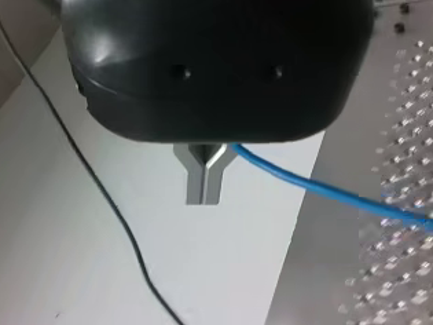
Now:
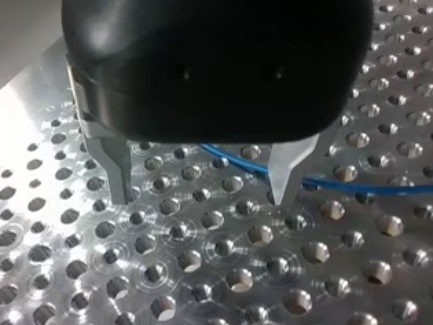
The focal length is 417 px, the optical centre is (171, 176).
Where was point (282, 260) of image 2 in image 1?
out of view
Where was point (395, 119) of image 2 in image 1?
out of view
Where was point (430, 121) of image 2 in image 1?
out of view
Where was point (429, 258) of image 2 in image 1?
out of view
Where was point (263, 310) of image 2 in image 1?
out of view
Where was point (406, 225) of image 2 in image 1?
out of view
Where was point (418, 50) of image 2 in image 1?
out of view
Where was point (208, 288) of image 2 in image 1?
out of view
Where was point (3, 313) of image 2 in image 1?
out of view
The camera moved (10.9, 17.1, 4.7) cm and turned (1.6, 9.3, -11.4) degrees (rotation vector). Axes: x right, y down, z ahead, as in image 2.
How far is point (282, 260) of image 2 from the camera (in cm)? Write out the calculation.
Match in image 1: out of view, so can't triangulate
Depth ~ 14.9 cm
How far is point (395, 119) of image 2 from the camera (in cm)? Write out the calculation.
Match in image 1: out of view, so can't triangulate
Depth ~ 18.2 cm
